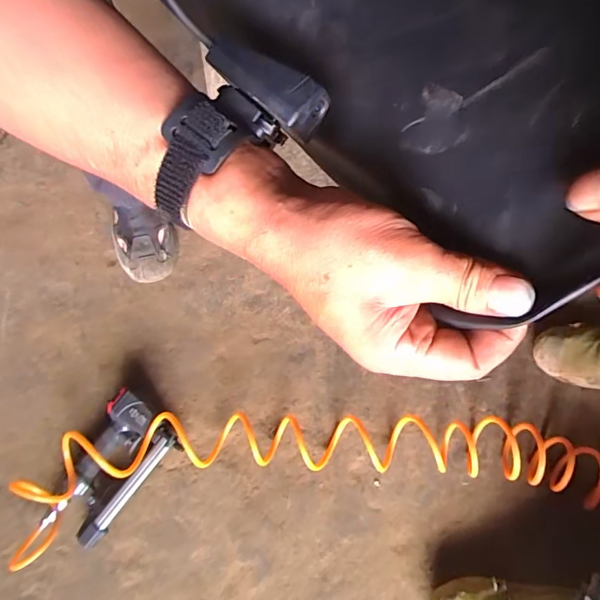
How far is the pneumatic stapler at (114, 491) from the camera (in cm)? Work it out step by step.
Opposite edges: (166, 424), (77, 539)
Physical size ≈ 23.0 cm
Apparent size = √((166 - 77)² + (539 - 424)²) = 145 px
Focal length ≈ 440 px
Depth = focal length × physical size / apparent size = 440 × 23.0 / 145 = 69.8 cm
